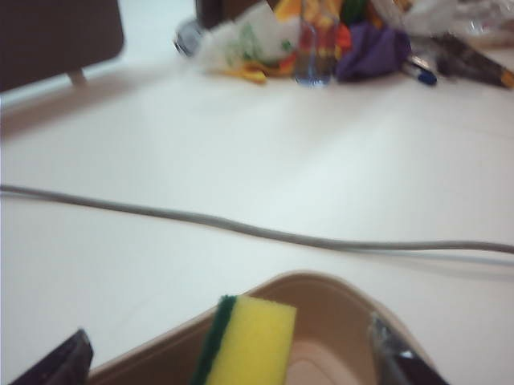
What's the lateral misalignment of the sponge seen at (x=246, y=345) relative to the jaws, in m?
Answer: 0.003 m to the right.
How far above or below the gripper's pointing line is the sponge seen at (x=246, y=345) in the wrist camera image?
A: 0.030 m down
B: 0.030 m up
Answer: A
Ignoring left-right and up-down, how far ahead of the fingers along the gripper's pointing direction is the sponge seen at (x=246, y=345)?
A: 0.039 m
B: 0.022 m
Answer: B
